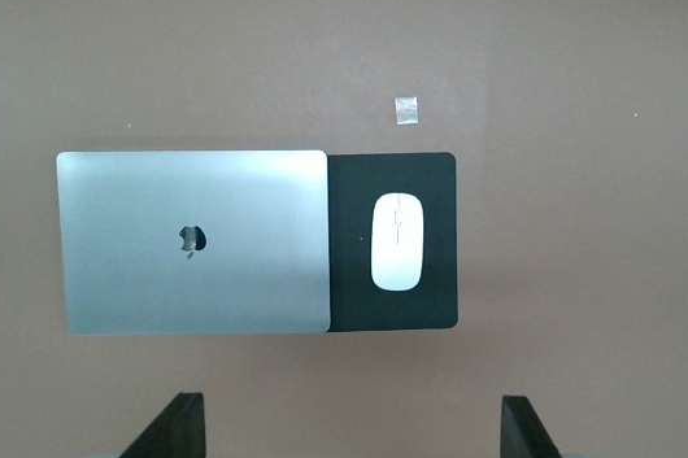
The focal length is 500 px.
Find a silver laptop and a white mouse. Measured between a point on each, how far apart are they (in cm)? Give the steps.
Silver laptop: pixel (183, 240), depth: about 56.7 cm
White mouse: pixel (397, 212), depth: about 58.0 cm
Difference in the image plane: about 24.4 cm
Depth difference = 58.0 - 56.7 = 1.3 cm
Straight-line distance = sqrt(difference in the image plane^2 + depth difference^2) = sqrt(24.4^2 + 1.3^2) = 24.4 cm
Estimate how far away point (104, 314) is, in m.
0.57
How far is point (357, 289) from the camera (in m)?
0.59
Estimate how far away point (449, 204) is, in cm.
58.2
